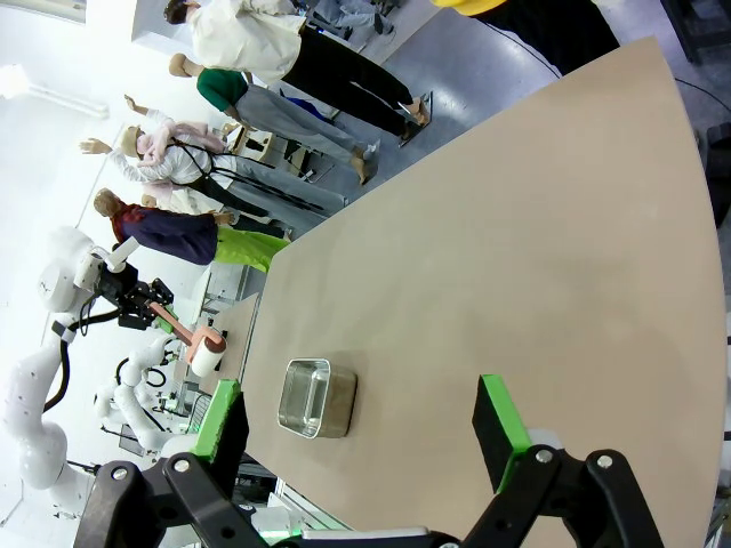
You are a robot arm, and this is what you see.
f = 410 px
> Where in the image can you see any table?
(514,228)
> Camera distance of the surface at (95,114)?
122.5 inches, roughly.
